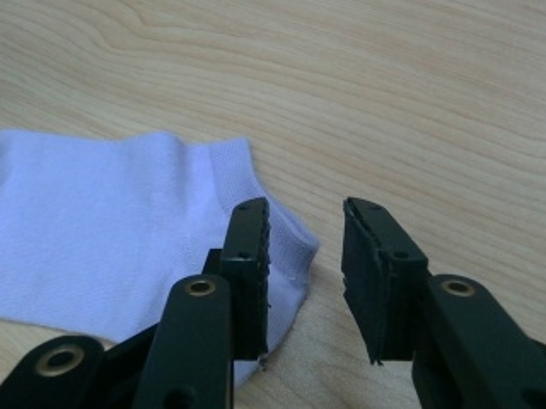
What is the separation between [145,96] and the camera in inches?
7.27

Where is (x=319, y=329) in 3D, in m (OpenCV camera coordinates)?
(0.015, 0.041, 0.121)

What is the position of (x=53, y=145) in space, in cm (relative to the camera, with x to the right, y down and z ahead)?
(-9.9, -2.7, 16.7)

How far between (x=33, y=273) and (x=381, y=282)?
0.413ft

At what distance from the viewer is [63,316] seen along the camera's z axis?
12.7cm

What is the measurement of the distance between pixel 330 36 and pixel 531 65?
101 millimetres

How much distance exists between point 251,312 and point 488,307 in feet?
0.14

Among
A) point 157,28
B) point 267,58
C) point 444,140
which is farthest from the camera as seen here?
point 157,28

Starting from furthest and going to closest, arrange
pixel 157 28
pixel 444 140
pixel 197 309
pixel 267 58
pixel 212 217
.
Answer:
1. pixel 157 28
2. pixel 267 58
3. pixel 444 140
4. pixel 212 217
5. pixel 197 309

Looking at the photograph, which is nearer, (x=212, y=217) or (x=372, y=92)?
(x=212, y=217)

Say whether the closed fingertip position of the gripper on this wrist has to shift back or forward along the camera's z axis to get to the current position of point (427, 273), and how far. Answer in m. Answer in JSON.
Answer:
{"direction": "back", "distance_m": 0.040}

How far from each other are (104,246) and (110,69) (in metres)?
0.11

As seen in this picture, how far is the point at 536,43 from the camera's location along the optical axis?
0.19 m

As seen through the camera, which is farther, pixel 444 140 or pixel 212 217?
pixel 444 140

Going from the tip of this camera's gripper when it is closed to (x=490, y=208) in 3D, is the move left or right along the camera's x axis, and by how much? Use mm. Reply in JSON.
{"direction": "right", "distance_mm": 74}

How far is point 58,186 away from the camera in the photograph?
155 mm

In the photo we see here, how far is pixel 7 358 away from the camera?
122 millimetres

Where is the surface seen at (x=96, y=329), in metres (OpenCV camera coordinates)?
(-0.059, 0.042, 0.123)

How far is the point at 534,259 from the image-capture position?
129mm

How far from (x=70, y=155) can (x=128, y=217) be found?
0.05 metres

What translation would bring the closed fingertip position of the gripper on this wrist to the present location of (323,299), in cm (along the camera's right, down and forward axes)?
(0.8, 2.6, 1.3)

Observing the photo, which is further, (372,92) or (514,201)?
(372,92)

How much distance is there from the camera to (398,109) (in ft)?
0.56

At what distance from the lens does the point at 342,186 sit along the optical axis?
0.492 feet

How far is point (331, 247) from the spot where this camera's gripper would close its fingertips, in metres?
0.03

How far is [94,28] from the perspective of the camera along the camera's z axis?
218 millimetres

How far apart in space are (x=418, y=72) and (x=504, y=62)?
0.142 feet
